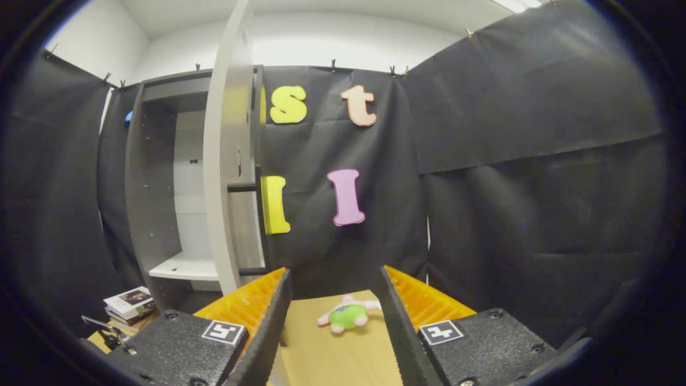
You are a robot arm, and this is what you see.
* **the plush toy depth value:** 0.698 m
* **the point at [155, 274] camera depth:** 0.427 m
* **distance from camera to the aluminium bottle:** not in this picture
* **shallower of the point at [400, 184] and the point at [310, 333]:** the point at [310, 333]
